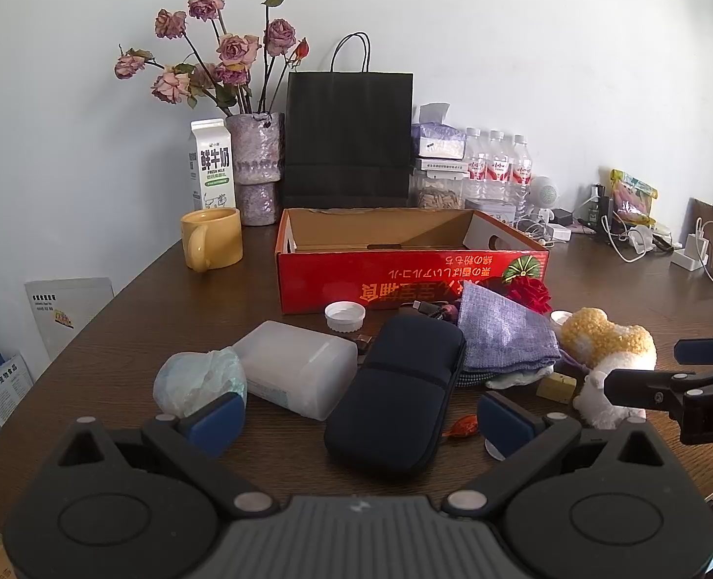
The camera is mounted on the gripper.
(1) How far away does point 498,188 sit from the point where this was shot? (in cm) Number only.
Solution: 79.8
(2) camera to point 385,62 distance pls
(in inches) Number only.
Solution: 28.2
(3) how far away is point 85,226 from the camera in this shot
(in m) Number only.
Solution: 0.821
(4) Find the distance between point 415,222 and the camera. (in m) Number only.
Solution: 0.605
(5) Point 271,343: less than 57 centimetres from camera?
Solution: yes
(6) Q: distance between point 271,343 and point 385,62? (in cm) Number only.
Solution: 72.4
